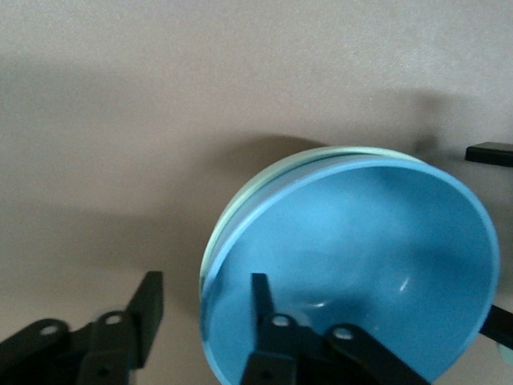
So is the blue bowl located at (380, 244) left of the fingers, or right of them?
For the blue bowl located at (380, 244), it's right.
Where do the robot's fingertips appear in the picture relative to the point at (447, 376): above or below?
The robot's fingertips appear above the point at (447, 376) in the picture.
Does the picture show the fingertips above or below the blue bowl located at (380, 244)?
The fingertips appear below the blue bowl located at (380, 244) in the picture.
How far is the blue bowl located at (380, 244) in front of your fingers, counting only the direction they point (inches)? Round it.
About 1 in.
